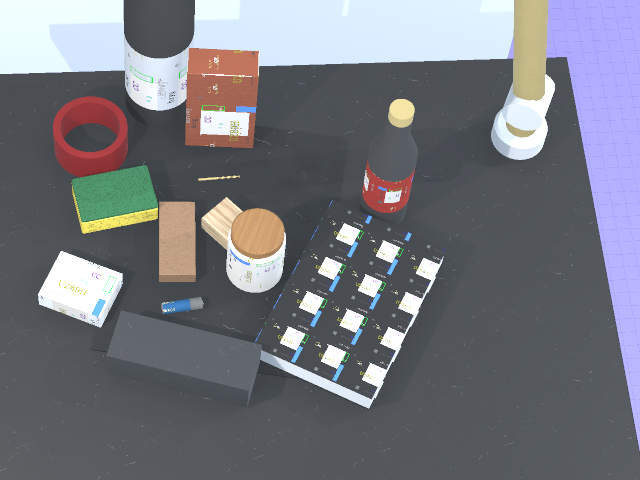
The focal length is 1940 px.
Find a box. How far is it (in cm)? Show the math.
Location: (177, 242)
Edge pixels: (159, 242), (194, 242)
Apparent size = 194 - 159 = 35 px
Real size ≈ 4.4 cm
Distance = focal length · real size / apparent size = 1940 · 4.4 / 35 = 243.9 cm
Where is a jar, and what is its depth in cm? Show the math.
Location: (256, 250)
Edge pixels: (227, 248), (284, 252)
Apparent size = √((284 - 227)² + (252 - 248)²) = 57 px
Real size ≈ 7.0 cm
Distance = focal length · real size / apparent size = 1940 · 7.0 / 57 = 238.2 cm
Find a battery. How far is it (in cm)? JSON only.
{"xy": [182, 305], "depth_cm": 240.2}
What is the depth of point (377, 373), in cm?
235.3
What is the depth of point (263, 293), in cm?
243.4
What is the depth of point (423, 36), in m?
3.026
